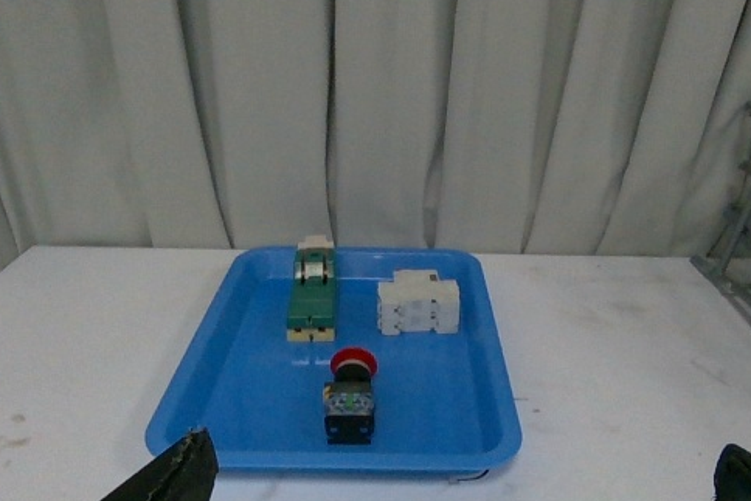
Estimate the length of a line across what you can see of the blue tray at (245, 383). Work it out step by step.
Physical size ≈ 26.4 cm
Edge pixels: (185, 356), (503, 364)
Size in the image = √((503 − 185)² + (364 − 356)²) = 318 px
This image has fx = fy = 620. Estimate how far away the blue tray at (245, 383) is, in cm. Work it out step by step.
Distance from the camera = focal length × physical size / size in the image = 620 × 26.4 / 318 = 51.5 cm
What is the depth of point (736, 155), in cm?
67.4
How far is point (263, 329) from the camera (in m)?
0.61
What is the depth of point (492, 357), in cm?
52.7
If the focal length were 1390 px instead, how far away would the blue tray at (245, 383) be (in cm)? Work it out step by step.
Distance from the camera = focal length × physical size / size in the image = 1390 × 26.4 / 318 = 115.4 cm
